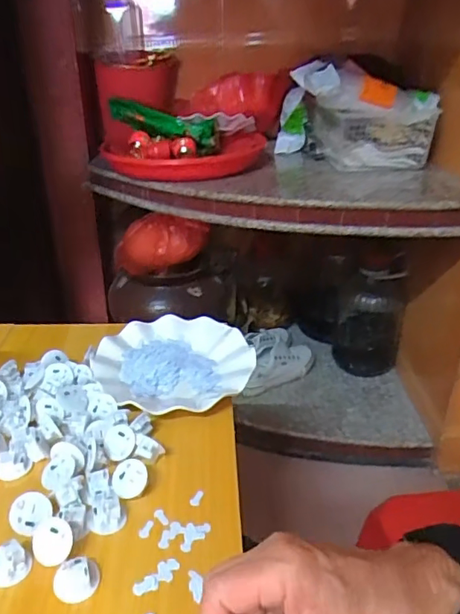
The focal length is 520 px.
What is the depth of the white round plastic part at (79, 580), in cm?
37.7
